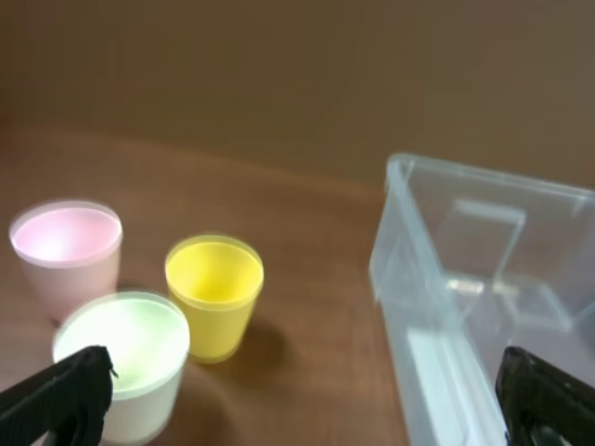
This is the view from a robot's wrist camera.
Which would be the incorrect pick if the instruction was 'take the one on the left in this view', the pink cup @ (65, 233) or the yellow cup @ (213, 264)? The yellow cup.
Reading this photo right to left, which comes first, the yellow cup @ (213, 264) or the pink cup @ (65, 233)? The yellow cup.
